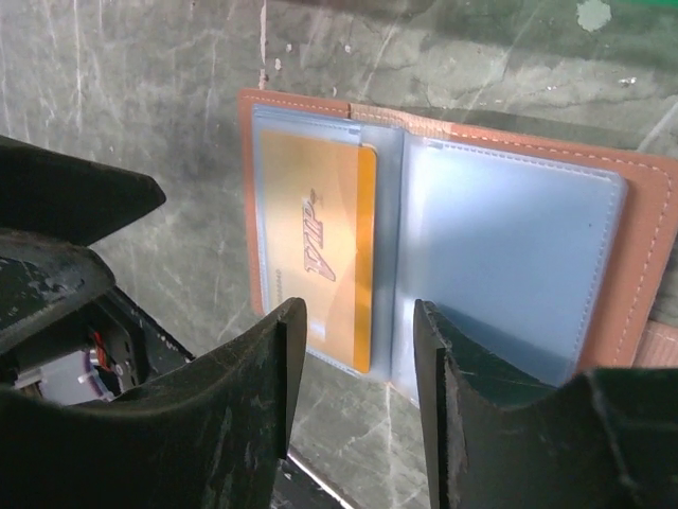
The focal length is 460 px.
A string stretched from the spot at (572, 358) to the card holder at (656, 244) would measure 3.7 cm.
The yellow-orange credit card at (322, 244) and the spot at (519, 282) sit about 7.3 cm from each other.
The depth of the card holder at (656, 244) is 10.1 cm.
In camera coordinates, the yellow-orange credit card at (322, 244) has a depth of 16.9 cm.
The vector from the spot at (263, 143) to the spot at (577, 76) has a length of 11.0 cm.
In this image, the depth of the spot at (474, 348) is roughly 9.5 cm.
